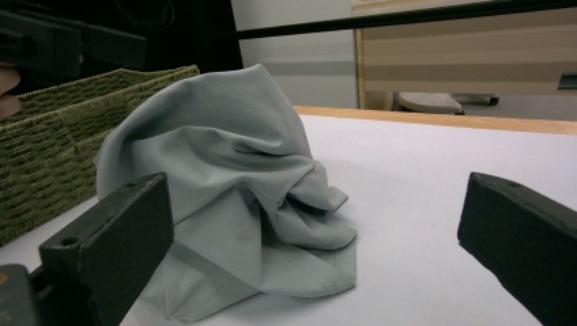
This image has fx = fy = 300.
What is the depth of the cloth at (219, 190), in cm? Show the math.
Actual size ≈ 16.6 cm
Edges: (176, 83), (261, 292)
Apparent size = √((261 − 176)² + (292 − 83)²) = 226 px
Distance = focal length × actual size / apparent size = 300 × 16.6 / 226 = 22.0 cm
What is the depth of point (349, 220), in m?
0.284
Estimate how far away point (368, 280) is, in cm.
22.3
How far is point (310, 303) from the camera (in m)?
0.213
